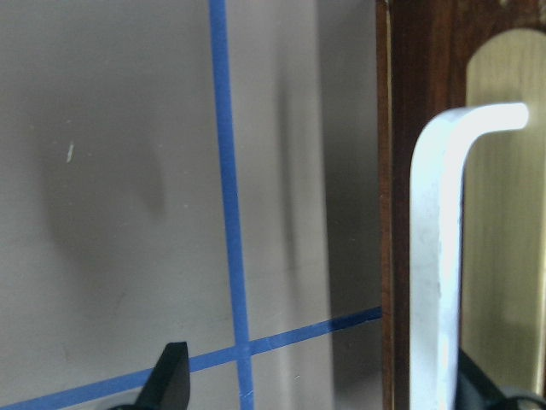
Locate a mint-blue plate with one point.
There isn't a mint-blue plate in this view.
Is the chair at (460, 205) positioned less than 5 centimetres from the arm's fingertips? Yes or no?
I can't spot any chair.
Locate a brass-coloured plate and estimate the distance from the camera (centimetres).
(503, 213), 13.9 centimetres
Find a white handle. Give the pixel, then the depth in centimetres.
(436, 256), 12.5 centimetres
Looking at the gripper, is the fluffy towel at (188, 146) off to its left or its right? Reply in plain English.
I can't see the fluffy towel here.
